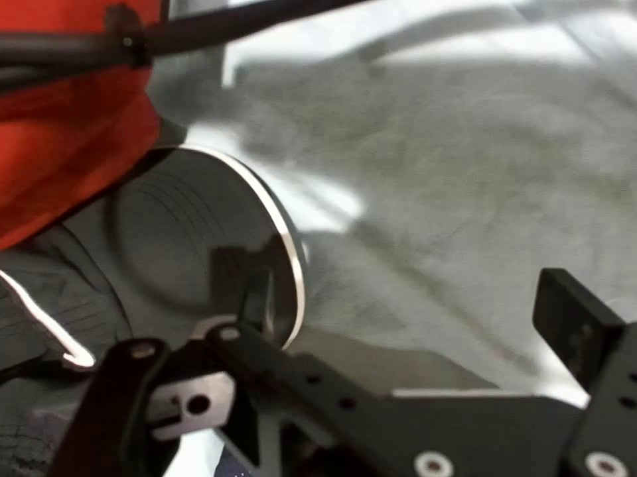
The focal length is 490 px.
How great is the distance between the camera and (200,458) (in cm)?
25.0

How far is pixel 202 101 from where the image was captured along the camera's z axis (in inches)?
9.09

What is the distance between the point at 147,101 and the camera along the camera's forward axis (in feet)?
0.58

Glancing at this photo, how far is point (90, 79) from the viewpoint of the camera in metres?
0.14

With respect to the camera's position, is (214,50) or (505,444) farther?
(214,50)

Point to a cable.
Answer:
[15,49]

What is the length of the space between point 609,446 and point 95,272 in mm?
189

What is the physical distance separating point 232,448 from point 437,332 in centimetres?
15.4

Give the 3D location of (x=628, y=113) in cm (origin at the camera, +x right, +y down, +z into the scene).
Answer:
(14.6, -5.9, 23.0)

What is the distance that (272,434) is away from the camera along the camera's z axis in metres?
0.10

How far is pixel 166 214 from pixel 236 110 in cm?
6.2

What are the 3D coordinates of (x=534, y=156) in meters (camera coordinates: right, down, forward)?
(0.103, -0.039, 0.232)

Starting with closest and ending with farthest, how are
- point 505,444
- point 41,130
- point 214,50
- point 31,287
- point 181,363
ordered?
point 505,444, point 181,363, point 41,130, point 31,287, point 214,50

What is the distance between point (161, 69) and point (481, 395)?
8.05 inches

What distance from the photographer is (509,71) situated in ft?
0.75

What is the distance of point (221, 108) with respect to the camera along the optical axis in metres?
0.23

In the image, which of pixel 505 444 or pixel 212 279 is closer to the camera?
pixel 505 444

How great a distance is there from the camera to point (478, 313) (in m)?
0.24
